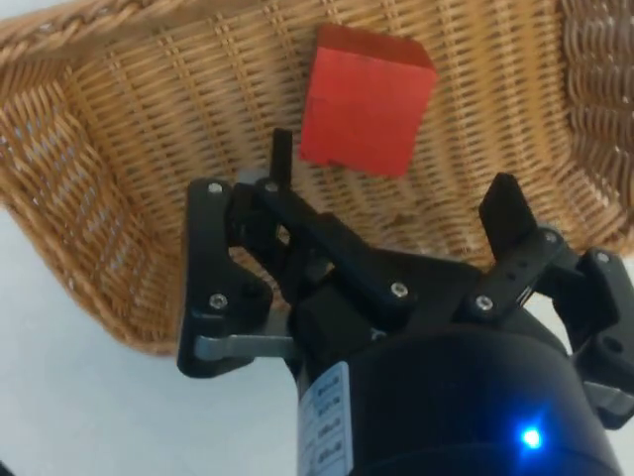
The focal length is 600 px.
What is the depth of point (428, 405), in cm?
10.7
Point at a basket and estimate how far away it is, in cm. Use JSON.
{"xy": [80, 179], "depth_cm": 30.1}
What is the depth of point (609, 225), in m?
0.298
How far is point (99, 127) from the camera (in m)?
0.303
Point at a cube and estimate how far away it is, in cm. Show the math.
Pixel: (365, 99)
Endpoints: (308, 91), (424, 113)
Apparent span = sqrt((424 - 308)^2 + (113 - 91)^2) = 118 px
Actual span ≈ 4.6 cm
Depth = focal length * actual span / apparent span = 600 * 4.6 / 118 = 23.4 cm
